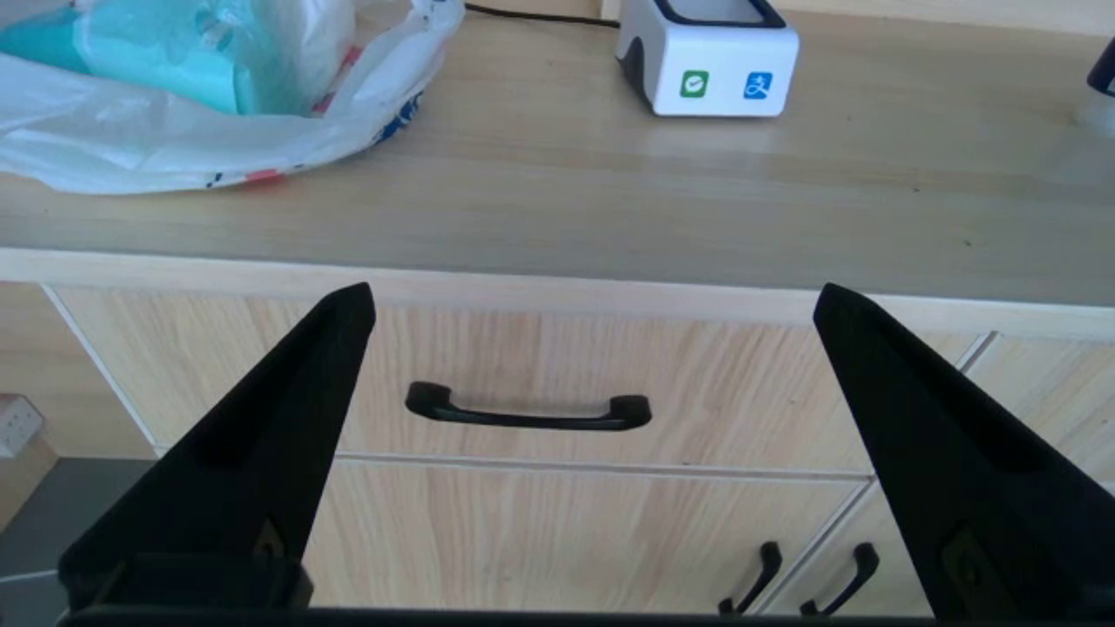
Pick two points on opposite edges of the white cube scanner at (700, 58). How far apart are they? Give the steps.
Real span ≈ 12.4 cm
Opposite edges: (619, 58), (795, 58)
Span in pixels = 795 - 619 = 176 px
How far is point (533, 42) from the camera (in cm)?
46.0
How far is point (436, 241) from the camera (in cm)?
26.7
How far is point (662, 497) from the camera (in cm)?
38.3
